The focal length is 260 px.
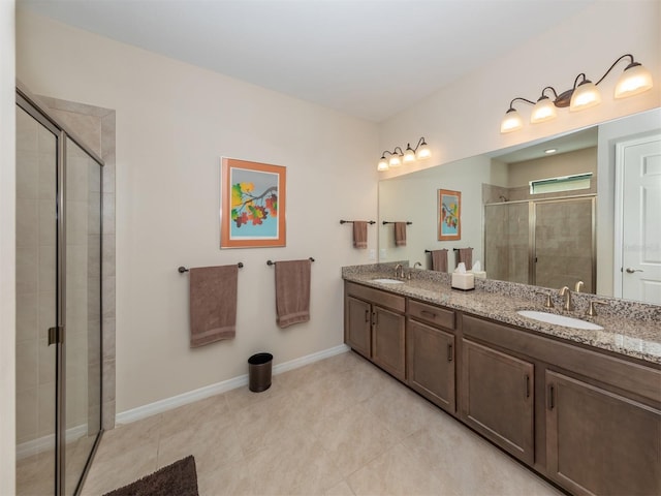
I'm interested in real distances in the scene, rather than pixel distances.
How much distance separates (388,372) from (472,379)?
0.88 metres

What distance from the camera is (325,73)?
2.18 m

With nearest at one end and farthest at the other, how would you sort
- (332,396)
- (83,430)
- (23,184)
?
(23,184), (83,430), (332,396)

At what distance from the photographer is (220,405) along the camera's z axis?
2053 millimetres

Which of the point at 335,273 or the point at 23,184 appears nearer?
the point at 23,184

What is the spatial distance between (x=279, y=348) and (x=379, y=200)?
1998 millimetres

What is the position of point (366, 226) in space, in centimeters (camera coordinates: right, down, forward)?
(41, -24, 295)

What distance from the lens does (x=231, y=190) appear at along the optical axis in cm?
221

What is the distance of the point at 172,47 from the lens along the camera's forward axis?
186cm

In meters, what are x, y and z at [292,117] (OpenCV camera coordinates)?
(-0.37, -1.28, 2.52)

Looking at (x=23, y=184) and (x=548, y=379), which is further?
(x=548, y=379)

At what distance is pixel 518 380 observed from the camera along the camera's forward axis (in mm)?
1426

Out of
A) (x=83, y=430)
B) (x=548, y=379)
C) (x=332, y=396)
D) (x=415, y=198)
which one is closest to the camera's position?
(x=548, y=379)

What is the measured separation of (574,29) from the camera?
1.58 metres

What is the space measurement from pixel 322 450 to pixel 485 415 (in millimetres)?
1042

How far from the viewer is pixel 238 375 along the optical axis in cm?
230

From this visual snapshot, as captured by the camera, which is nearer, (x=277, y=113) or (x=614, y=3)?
(x=614, y=3)

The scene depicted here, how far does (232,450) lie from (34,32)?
113 inches

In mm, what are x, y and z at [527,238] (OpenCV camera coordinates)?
(1485, -74, 1938)

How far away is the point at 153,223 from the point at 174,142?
65 centimetres

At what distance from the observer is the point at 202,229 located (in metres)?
2.12

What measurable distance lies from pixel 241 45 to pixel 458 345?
8.59 feet

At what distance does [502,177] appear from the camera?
2.03 metres
